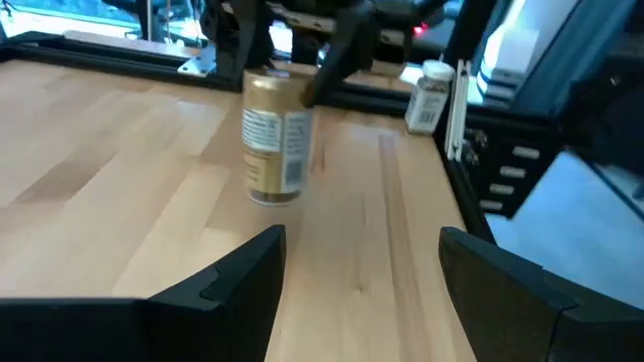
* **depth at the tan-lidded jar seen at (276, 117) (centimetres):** 24.0
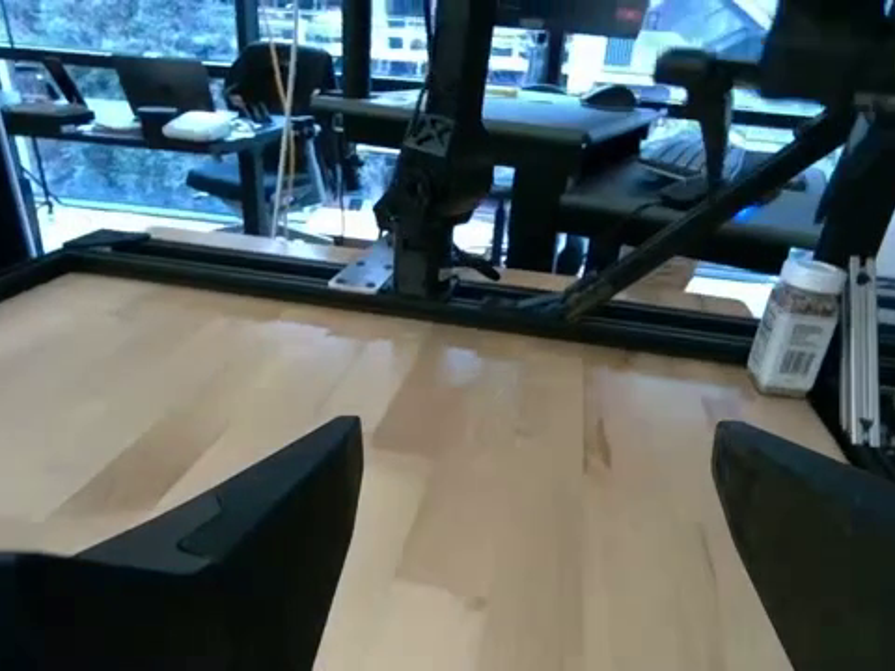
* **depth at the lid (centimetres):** 45.9
